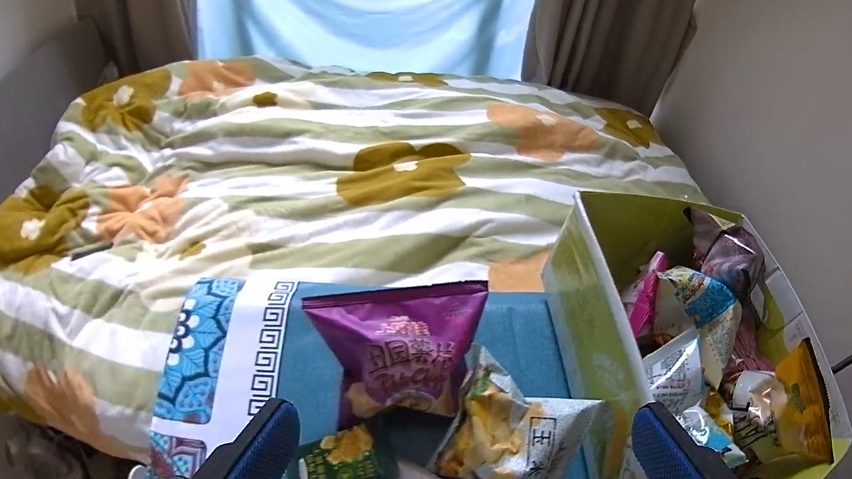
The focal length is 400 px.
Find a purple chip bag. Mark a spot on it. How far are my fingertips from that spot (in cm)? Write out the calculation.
Where the fingertips would meet: pixel (466, 396), depth ≈ 13.1 cm
Purple chip bag: pixel (402, 342), depth ≈ 28.5 cm
Forward = object depth - fingertip depth = 28.5 - 13.1 = 15.4 cm
Right of the fingertips ≈ -4.7 cm
Down from the fingertips ≈ 0.1 cm
Distance = √(forward² + right² + down²) = √(15.4² + (-4.7)² + 0.1²) = 16.1 cm
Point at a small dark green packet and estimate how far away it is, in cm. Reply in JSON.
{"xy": [345, 461], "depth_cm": 28.2}
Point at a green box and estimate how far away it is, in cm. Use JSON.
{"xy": [612, 235], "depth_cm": 38.5}
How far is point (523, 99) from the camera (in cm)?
110.5
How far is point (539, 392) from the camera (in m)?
0.370
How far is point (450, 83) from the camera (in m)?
1.092
